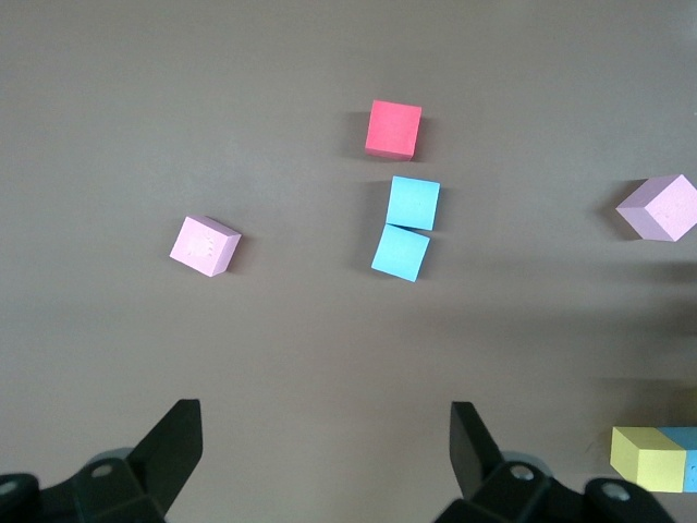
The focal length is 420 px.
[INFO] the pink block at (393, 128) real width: 6.1 cm.
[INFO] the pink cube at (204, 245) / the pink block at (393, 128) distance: 28.9 cm.
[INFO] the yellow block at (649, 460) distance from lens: 56.2 cm.
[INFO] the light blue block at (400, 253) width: 5.9 cm.
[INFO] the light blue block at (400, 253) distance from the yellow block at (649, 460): 43.7 cm.
